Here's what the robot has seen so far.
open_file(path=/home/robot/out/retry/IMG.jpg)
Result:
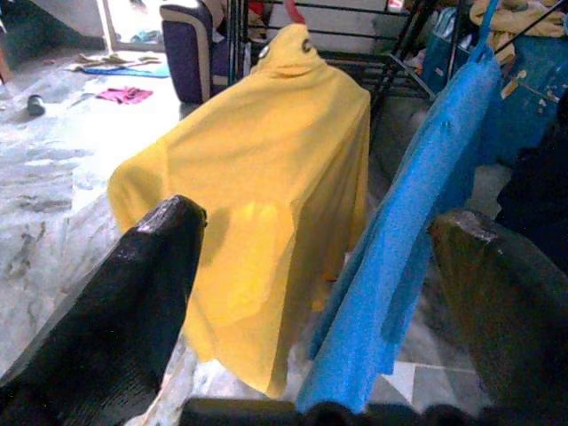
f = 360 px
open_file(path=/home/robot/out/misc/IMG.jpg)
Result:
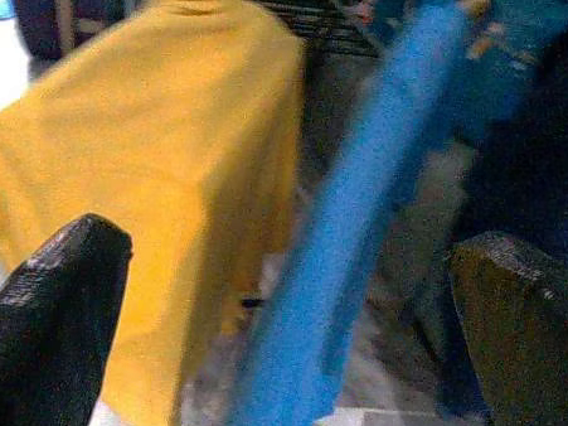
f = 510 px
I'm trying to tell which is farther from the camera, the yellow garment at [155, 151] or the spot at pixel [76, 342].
the yellow garment at [155, 151]
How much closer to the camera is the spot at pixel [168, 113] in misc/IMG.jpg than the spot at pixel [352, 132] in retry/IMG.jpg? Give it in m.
0.101 m
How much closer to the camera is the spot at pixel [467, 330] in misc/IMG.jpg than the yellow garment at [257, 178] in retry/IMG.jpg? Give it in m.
0.234 m
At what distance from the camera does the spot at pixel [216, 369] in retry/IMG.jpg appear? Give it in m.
0.822 m
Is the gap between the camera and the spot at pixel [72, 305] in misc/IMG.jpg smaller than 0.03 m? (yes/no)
no
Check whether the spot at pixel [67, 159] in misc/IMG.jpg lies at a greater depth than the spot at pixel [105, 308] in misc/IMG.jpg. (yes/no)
yes
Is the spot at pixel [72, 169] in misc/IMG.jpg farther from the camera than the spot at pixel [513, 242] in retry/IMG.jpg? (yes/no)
yes
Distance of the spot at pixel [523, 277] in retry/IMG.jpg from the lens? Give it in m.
0.068 m
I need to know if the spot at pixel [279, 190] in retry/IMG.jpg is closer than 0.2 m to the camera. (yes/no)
no
